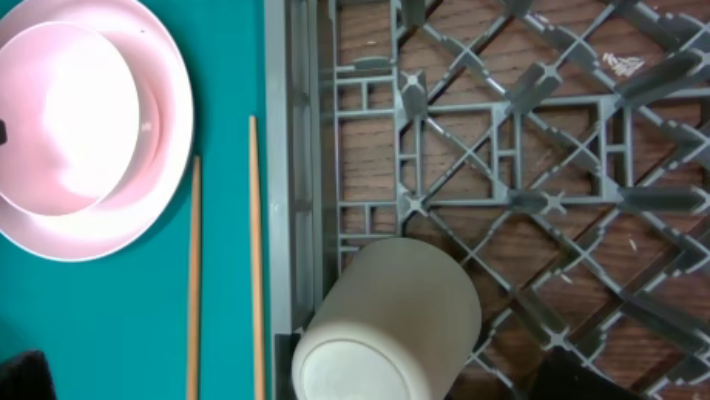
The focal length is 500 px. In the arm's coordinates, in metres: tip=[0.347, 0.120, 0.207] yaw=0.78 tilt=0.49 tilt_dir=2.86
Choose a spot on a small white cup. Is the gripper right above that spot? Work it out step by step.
Small white cup: at (386, 345)
Where the gripper would land: (363, 272)
Gap right in the picture ≈ 0.013 m
Gap up in the picture ≈ -0.020 m
Picture right, in the arm's axes = (cos(yaw), sin(yaw)) = (cos(0.78), sin(0.78)) = (0.711, 0.703)
Picture up, in the arm's axes = (-sin(yaw), cos(yaw)) = (-0.703, 0.711)
Move = gap right × picture right + gap up × picture up = 0.013 × (0.711, 0.703) + (-0.020) × (-0.703, 0.711) = (0.023, -0.005) m
Goal = tip + move = (0.347, 0.120) + (0.023, -0.005) = (0.370, 0.115) m
Distance to move = √(0.023² + (-0.005)²) = 0.024 m
Lined up (within 0.02 m)? 0.024 ≥ 0.02, so no
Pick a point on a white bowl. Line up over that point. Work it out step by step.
White bowl: at (71, 115)
Where the gripper would land: (363, 272)
Gap right in the picture ≈ -0.213 m
Gap up in the picture ≈ 0.088 m
Picture right, in the arm's axes = (cos(yaw), sin(yaw)) = (cos(0.78), sin(0.78)) = (0.711, 0.703)
Picture up, in the arm's axes = (-sin(yaw), cos(yaw)) = (-0.703, 0.711)
Move = gap right × picture right + gap up × picture up = -0.213 × (0.711, 0.703) + 0.088 × (-0.703, 0.711) = (-0.213, -0.087) m
Goal = tip + move = (0.347, 0.120) + (-0.213, -0.087) = (0.134, 0.033) m
Distance to move = √((-0.213)² + (-0.087)²) = 0.230 m
Lined up before the move (within 0.02 m)? 0.230 ≥ 0.02, so no
